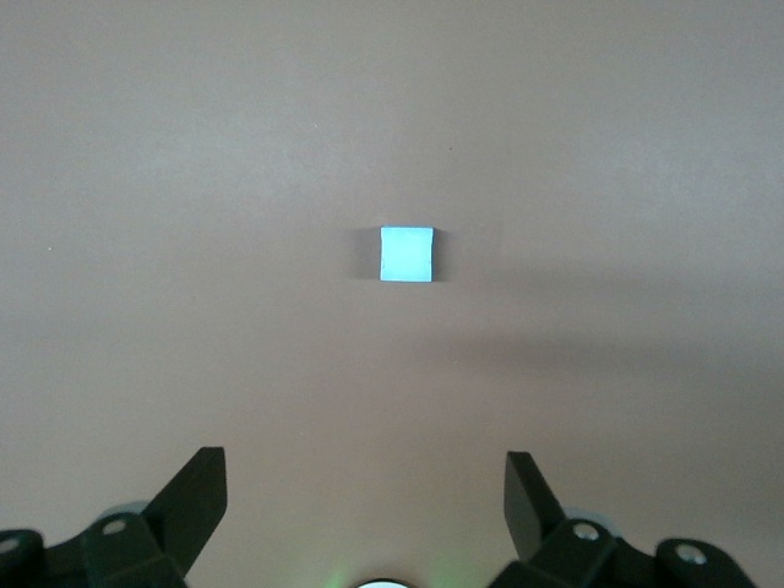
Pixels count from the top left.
With the gripper as reference, the blue block located at [407, 245] sits to the right.
The forward offset of the blue block located at [407, 245] from the gripper's fingertips along the gripper's axis is 39.1 cm.
